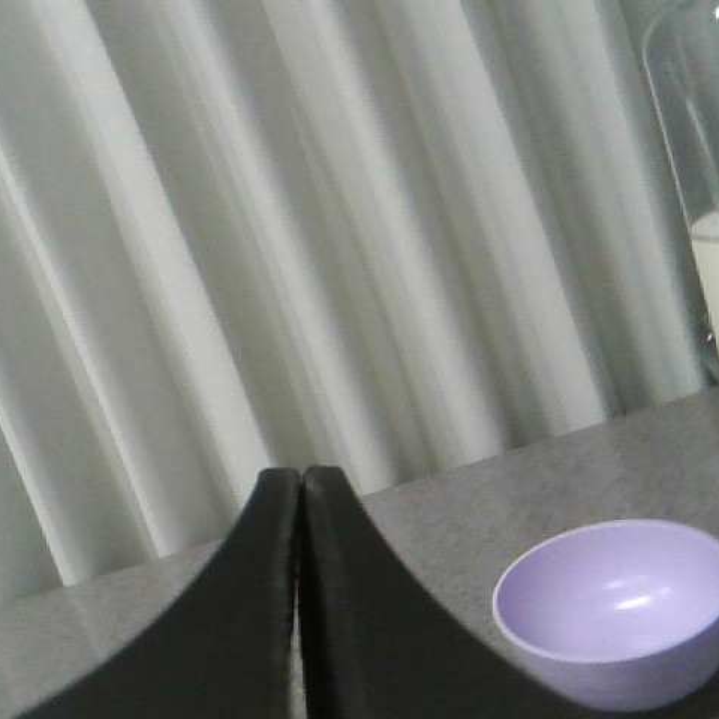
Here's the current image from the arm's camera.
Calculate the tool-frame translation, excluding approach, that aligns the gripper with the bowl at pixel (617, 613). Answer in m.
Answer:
Right 0.197m; down 0.255m.
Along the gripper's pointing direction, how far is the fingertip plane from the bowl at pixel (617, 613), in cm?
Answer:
Around 26.7cm.
